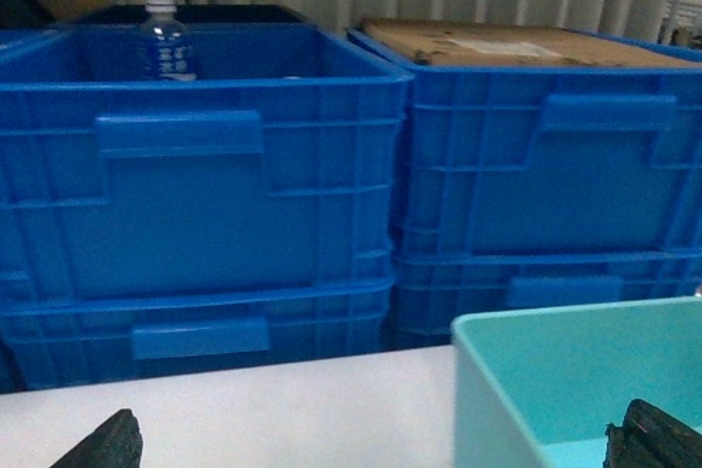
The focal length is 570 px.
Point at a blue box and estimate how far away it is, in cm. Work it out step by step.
Pixel: (92, 342)
Opposite edges: (10, 348), (382, 321)
Apparent size = √((382 - 10)² + (348 - 321)²) = 373 px
Physical size ≈ 29.9 cm
Distance from the camera = focal length × physical size / apparent size = 570 × 29.9 / 373 = 45.7 cm
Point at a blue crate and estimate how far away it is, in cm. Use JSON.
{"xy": [240, 179], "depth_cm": 40.3}
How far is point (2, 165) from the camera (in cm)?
37.5
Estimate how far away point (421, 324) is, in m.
0.534
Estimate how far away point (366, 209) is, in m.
0.435
